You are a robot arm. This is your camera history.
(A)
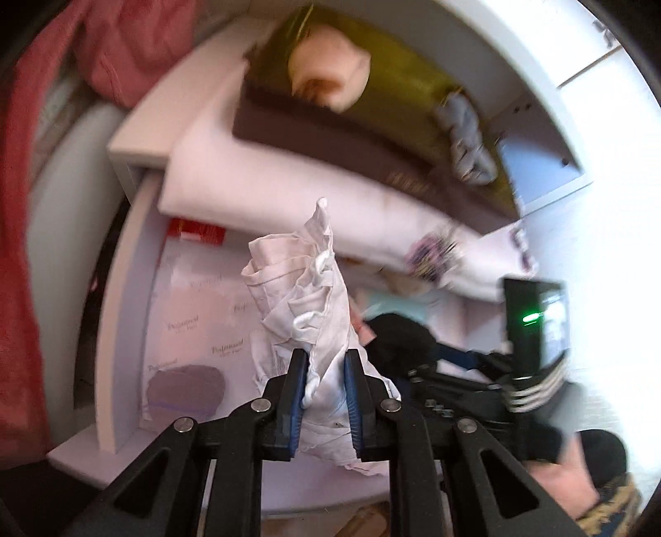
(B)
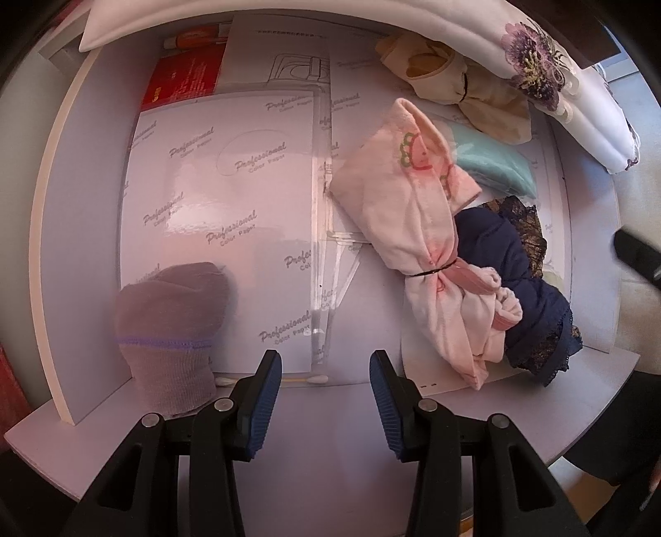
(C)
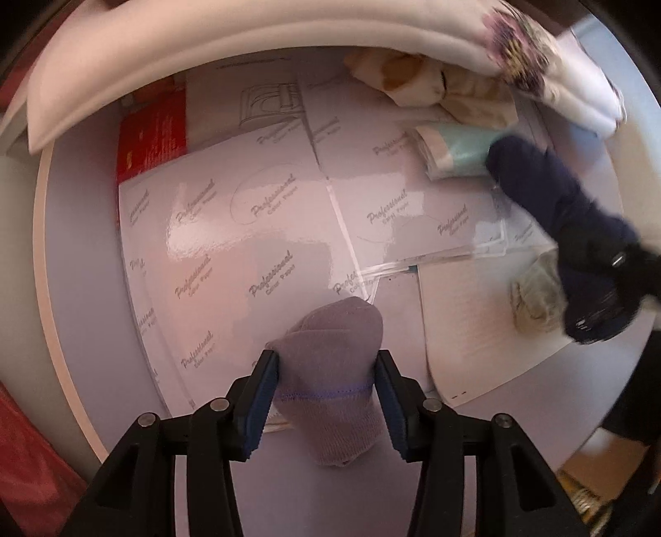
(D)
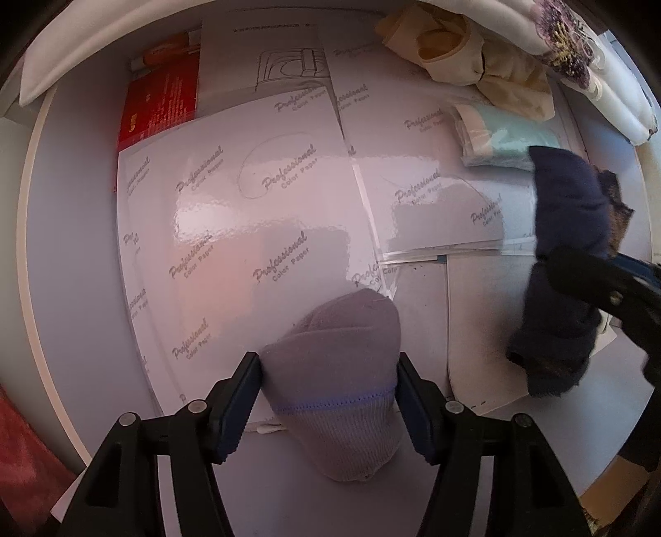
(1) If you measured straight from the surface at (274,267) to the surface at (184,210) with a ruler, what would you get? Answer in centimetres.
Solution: 6.7 centimeters.
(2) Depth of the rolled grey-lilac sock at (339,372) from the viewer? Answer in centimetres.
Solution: 10.6 centimeters.
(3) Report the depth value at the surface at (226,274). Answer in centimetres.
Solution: 13.5 centimeters.
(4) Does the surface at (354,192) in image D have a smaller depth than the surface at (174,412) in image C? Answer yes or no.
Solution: Yes.
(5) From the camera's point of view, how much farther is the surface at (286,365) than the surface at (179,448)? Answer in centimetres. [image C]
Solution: 7.2 centimeters.
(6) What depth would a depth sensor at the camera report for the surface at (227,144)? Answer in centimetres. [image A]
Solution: 15.0 centimeters.
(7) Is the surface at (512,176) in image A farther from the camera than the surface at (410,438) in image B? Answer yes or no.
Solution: Yes.
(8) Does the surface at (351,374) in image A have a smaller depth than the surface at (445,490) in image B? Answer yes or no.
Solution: No.
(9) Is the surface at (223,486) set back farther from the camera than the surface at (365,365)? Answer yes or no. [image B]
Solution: No.
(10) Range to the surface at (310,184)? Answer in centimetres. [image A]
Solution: 17.2 centimeters.
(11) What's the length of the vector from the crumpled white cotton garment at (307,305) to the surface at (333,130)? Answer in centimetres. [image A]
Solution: 11.7 centimeters.
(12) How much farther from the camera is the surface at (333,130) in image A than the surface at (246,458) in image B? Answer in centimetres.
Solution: 8.4 centimeters.
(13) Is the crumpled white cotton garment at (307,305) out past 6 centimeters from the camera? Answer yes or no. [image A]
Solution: Yes.
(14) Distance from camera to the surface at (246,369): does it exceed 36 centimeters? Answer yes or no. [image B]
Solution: No.
